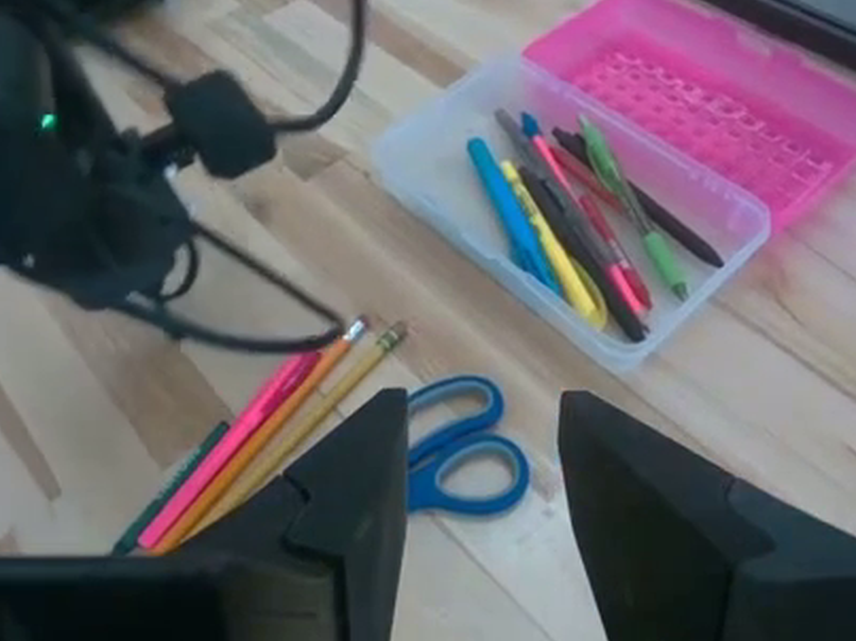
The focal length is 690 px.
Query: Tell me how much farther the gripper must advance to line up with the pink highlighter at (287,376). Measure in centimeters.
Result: ~24cm
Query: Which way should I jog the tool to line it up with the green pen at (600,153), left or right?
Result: right
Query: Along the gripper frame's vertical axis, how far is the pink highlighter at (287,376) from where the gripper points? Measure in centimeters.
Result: down: 12cm
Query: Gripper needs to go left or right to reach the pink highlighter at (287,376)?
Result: left
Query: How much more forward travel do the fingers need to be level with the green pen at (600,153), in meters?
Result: ~0.34m
